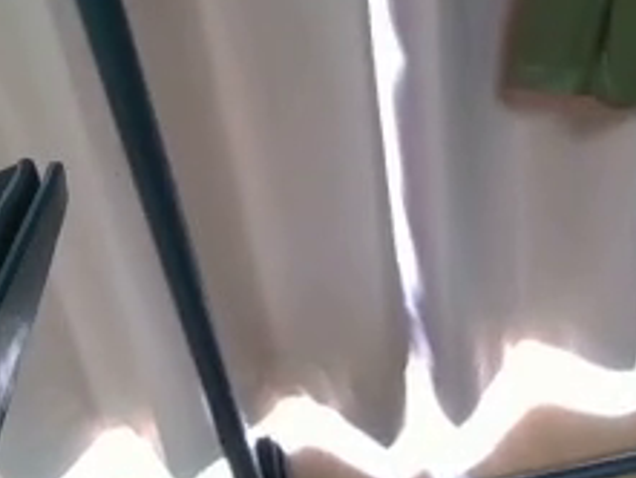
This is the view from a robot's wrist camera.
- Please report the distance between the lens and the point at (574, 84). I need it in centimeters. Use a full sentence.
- The point at (574, 84) is at a depth of 70 centimeters.
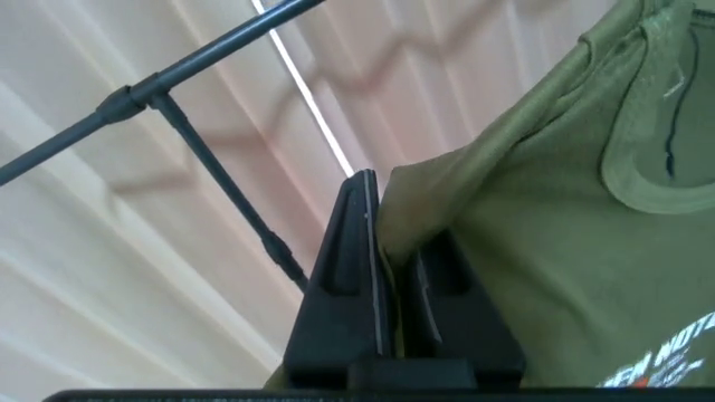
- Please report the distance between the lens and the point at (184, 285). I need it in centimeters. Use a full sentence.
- The point at (184, 285) is at a depth of 81 centimeters.
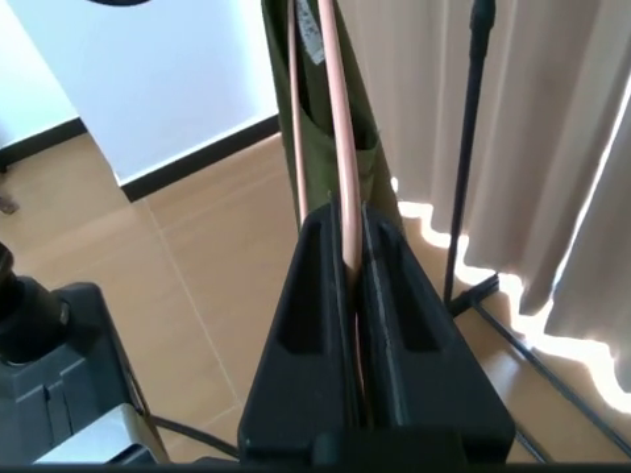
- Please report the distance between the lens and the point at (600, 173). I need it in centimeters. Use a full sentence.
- The point at (600, 173) is at a depth of 75 centimeters.
